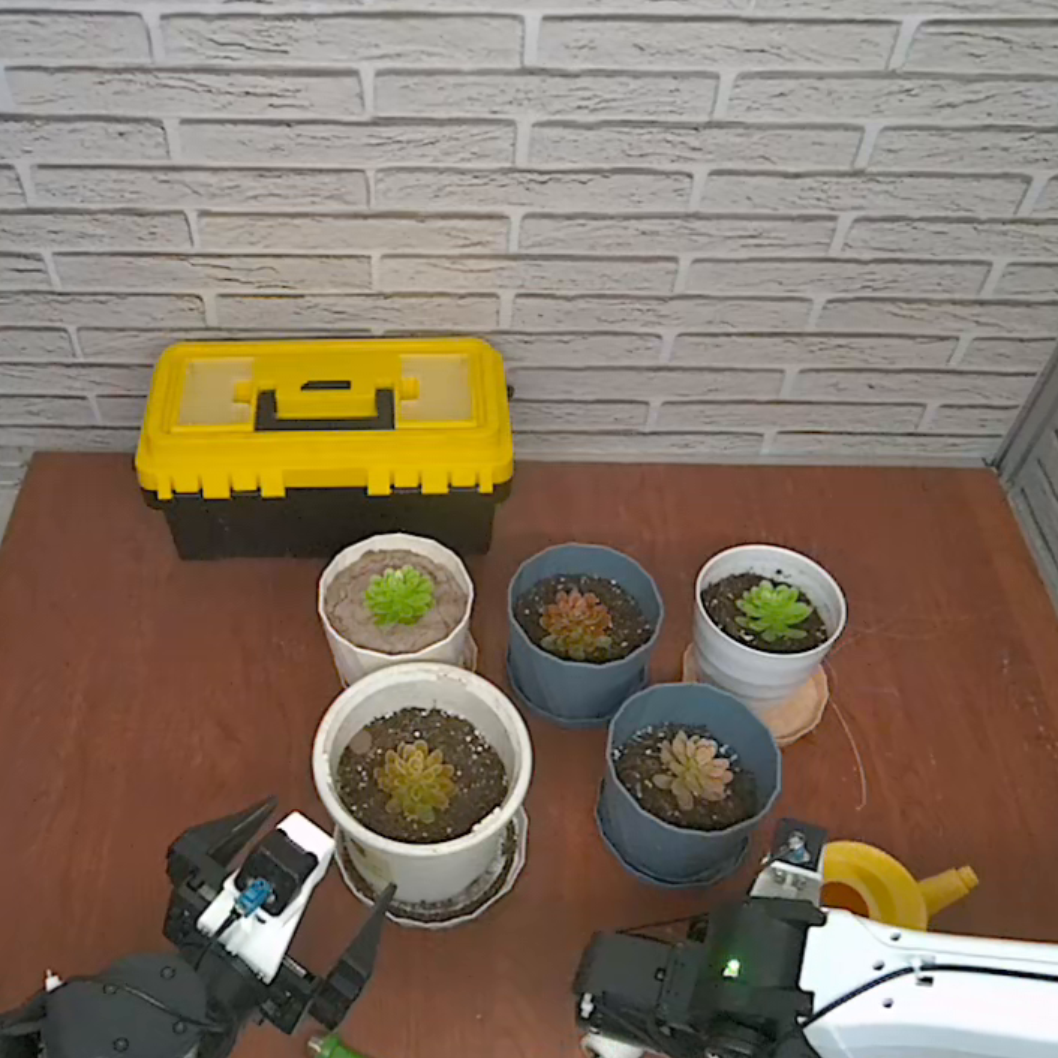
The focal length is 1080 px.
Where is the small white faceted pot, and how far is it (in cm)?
(384, 600), 94.9 cm
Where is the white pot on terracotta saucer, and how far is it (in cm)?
(768, 616), 97.1 cm
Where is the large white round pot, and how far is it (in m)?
(423, 768), 0.855 m
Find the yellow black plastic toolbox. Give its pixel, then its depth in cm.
(289, 462), 101.8 cm
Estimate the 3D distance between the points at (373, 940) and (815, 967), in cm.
24.5
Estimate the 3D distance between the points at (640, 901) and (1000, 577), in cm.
54.5
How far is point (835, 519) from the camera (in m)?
1.19
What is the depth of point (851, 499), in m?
1.23
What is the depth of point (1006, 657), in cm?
107.1
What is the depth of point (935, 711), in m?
1.03
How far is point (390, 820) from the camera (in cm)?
85.1
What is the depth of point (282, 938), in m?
0.60
